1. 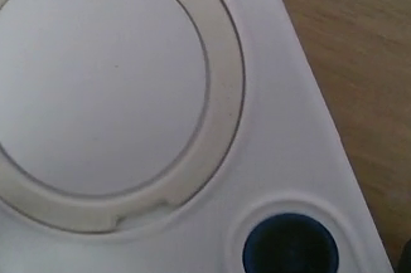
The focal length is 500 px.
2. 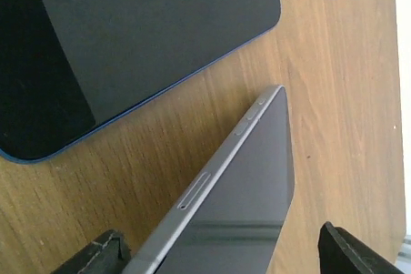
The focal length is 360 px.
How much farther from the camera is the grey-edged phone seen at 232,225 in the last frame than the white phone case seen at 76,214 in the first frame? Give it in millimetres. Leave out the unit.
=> 41
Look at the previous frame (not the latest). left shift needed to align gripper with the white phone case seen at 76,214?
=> yes
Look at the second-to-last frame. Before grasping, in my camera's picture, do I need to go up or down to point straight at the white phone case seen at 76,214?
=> up
